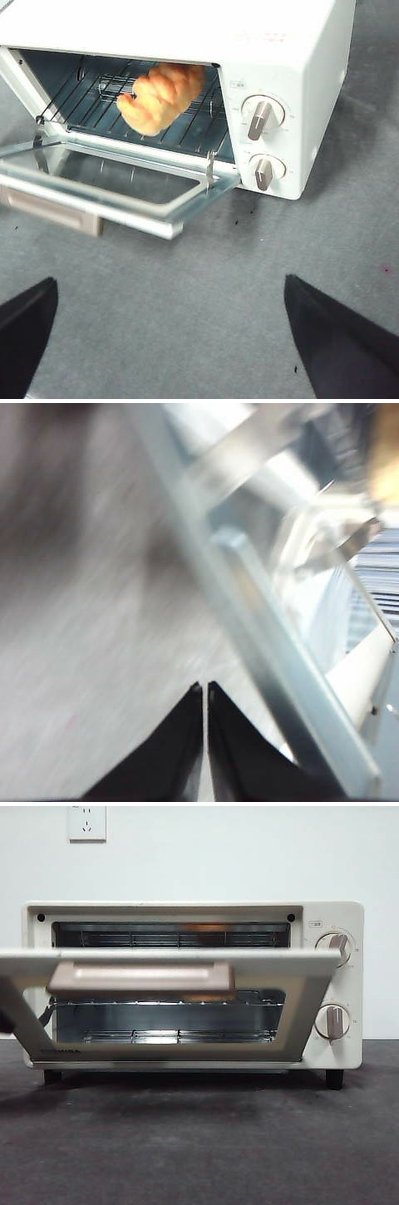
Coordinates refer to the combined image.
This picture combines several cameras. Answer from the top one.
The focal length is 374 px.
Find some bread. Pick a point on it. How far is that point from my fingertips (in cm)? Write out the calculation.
Where the fingertips would meet: at (173, 288), depth ≈ 12.3 cm
Bread: at (159, 95), depth ≈ 37.7 cm
Ahead = object depth - fingertip depth = 37.7 - 12.3 = 25.4 cm
Right of the fingertips ≈ -1.2 cm
Down from the fingertips ≈ -13.4 cm
Straight-line distance = sqrt(ahead^2 + right^2 + down^2) = sqrt(25.4^2 + (-1.2)^2 + (-13.4)^2) = 28.7 cm
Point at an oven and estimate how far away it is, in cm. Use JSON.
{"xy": [288, 50], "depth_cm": 27.7}
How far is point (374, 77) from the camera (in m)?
0.507
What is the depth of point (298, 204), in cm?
43.0
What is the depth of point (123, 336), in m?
0.395
